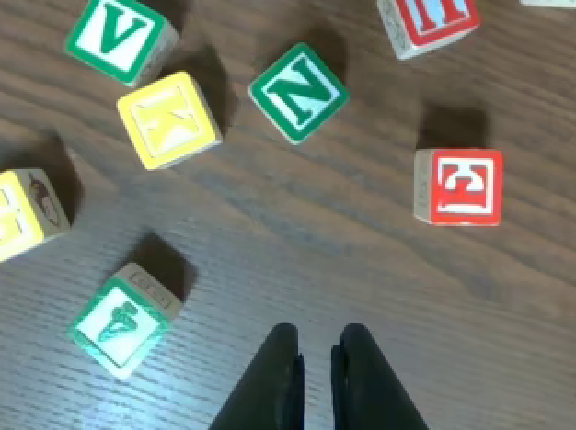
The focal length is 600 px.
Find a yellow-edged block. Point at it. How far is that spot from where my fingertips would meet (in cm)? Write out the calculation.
Where the fingertips would meet: pixel (307, 359), depth ~ 9.5 cm
Yellow-edged block: pixel (164, 111), depth ~ 23.1 cm
Forward = object depth - fingertip depth = 23.1 - 9.5 = 13.6 cm
Right of the fingertips ~ -5.6 cm
Down from the fingertips ~ -4.8 cm
Total distance = sqrt(forward**2 + right**2 + down**2) = sqrt(13.6**2 + (-5.6)**2 + (-4.8)**2) = 15.5 cm
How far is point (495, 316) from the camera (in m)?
0.27
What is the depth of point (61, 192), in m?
0.26
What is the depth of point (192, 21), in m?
0.26
